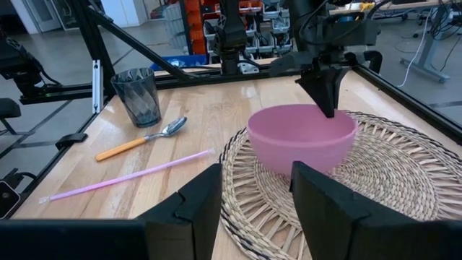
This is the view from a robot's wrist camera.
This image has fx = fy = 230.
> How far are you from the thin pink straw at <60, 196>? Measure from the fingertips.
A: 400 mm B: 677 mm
A
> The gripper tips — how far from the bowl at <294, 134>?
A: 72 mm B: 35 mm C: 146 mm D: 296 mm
D
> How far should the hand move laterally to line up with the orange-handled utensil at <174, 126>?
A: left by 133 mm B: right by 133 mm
A
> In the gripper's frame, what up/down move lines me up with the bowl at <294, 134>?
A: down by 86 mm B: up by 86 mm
A
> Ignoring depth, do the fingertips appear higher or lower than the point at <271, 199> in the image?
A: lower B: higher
B
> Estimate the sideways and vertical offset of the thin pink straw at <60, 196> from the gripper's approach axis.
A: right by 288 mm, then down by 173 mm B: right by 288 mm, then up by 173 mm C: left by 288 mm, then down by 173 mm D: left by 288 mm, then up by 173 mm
C
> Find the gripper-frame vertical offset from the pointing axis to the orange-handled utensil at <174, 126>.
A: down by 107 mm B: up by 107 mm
A
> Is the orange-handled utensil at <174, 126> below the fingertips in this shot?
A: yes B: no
B
